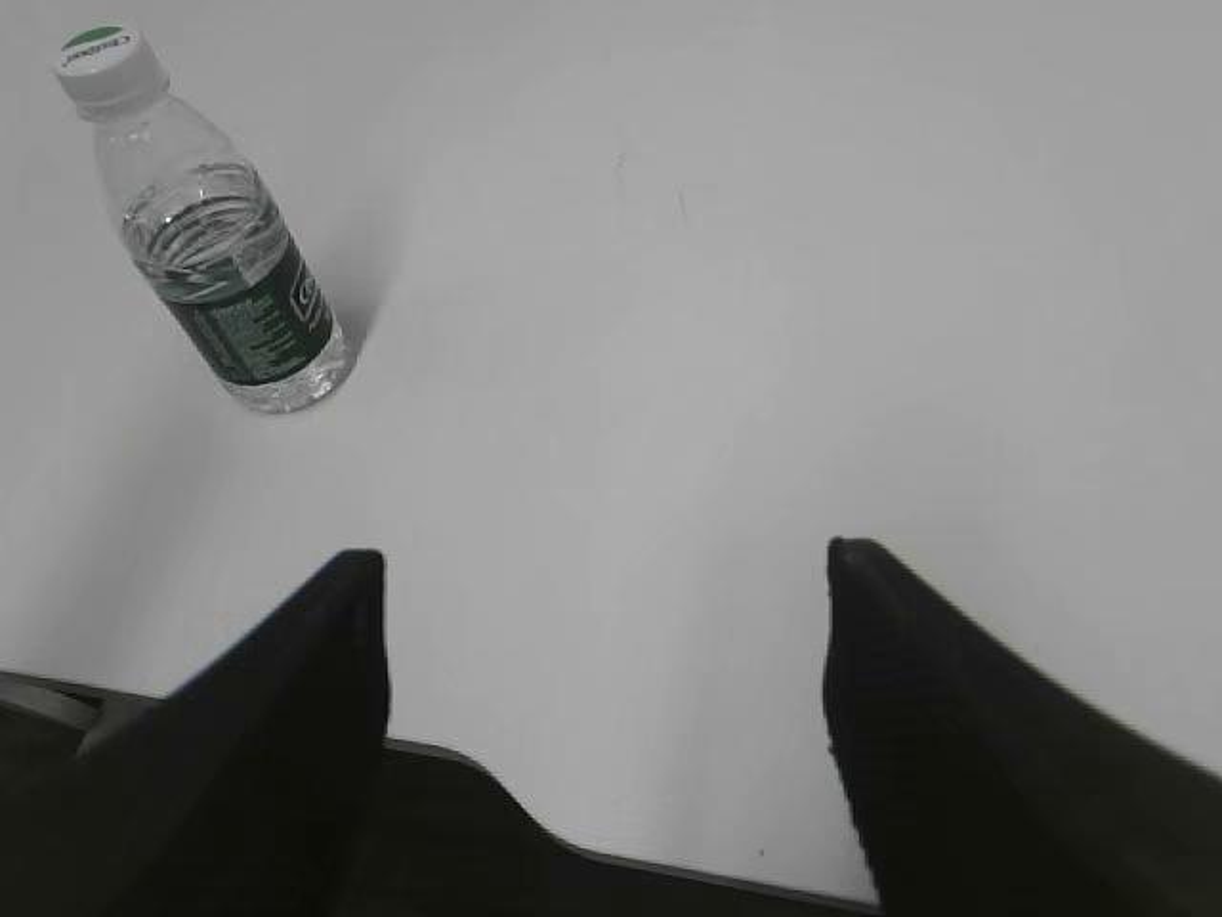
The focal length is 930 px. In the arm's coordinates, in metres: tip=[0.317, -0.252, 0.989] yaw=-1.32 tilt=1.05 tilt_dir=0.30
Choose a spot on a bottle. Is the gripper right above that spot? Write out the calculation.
Bottle: pixel (226, 270)
Where the gripper would land: (652, 904)
Offset right in the image ≈ -0.147 m
Offset up in the image ≈ 0.201 m
Image right, in the arm's axes = (cos(yaw), sin(yaw)) = (cos(-1.32), sin(-1.32)) = (0.248, -0.969)
Image up, in the arm's axes = (-sin(yaw), cos(yaw)) = (0.969, 0.248)
Move = offset right * image right + offset up * image up = -0.147 * (0.248, -0.969) + 0.201 * (0.969, 0.248) = (0.158, 0.192) m
Goal = tip + move = (0.317, -0.252) + (0.158, 0.192) = (0.475, -0.060) m
Distance to move = sqrt(0.158^2 + 0.192^2) = 0.249 m
Lined up (within 0.02 m)? 0.249 >= 0.02, so no
